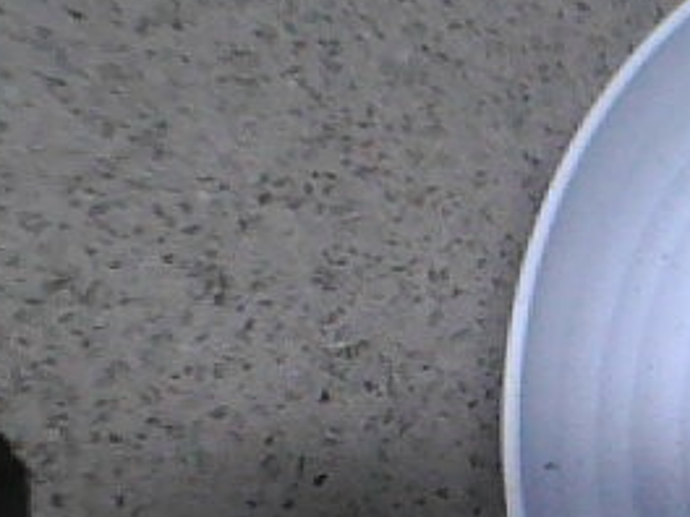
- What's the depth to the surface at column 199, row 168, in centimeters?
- Roughly 25.5 cm.
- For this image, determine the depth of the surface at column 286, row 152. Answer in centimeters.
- Close to 25.4 cm.
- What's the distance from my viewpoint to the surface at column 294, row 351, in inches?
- It's 9.3 in away.
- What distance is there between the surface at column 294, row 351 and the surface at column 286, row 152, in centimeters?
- 4.2 cm
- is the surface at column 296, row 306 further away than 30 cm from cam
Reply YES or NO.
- NO
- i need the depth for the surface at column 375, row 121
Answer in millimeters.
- 255 mm, roughly.
